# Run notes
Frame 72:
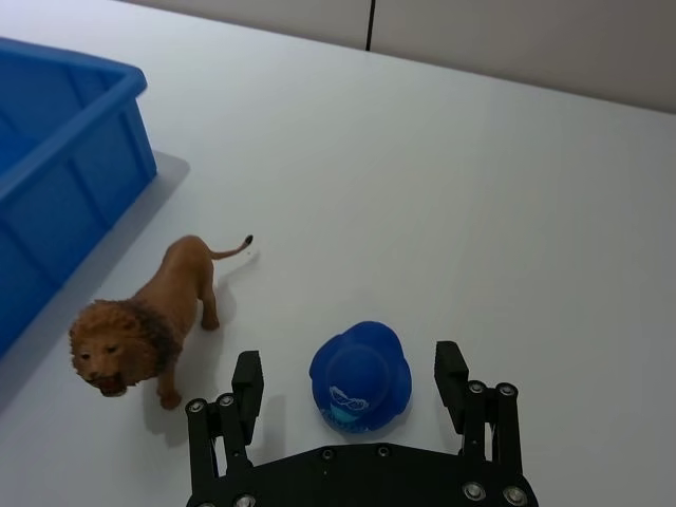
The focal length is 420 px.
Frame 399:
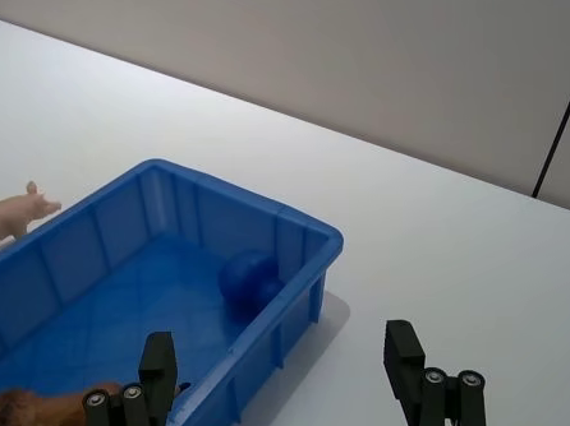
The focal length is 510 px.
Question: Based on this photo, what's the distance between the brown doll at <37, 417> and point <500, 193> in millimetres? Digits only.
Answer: 431

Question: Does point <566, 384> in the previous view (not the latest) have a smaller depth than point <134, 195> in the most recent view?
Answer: yes

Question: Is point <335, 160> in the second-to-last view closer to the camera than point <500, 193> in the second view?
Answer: yes

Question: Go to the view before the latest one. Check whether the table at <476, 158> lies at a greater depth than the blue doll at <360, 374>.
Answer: yes

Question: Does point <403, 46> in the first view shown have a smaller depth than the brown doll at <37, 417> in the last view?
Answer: no

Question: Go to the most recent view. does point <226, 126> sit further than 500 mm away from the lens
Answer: yes

